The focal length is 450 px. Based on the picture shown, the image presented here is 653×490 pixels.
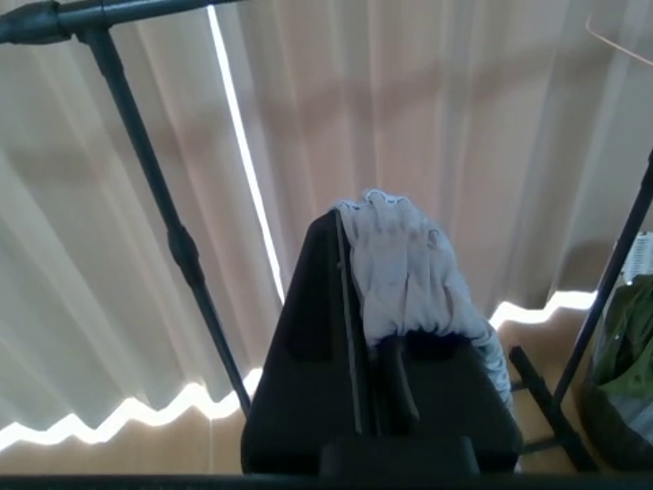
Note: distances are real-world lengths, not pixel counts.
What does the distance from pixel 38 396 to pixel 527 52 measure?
4.603ft

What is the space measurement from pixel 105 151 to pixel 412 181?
587 millimetres

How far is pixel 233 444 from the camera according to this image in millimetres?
1157

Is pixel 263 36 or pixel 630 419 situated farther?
pixel 630 419

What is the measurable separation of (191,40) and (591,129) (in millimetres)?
821

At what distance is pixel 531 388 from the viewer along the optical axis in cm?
116.9

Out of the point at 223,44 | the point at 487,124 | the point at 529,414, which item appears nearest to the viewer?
the point at 223,44

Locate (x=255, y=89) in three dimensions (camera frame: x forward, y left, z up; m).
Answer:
(0.721, 0.118, 0.257)

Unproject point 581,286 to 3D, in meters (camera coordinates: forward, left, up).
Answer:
(1.286, -0.749, -0.122)

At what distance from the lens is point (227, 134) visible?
75.5 cm

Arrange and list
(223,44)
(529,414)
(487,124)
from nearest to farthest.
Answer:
(223,44) → (487,124) → (529,414)

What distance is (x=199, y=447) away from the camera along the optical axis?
3.808 ft

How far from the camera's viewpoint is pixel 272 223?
2.955 ft

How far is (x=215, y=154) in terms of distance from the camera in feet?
2.579

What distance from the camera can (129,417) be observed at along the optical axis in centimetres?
125.1

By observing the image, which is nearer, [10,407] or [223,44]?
[223,44]

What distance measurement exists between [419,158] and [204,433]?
91.6 centimetres

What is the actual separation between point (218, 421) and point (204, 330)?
318 mm

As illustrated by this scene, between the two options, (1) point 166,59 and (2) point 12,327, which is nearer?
(1) point 166,59

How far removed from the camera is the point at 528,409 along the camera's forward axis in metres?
1.145

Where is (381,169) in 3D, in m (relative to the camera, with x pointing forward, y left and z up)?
(0.912, -0.114, 0.156)

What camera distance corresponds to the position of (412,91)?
800mm

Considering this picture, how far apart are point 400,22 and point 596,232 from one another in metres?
0.799
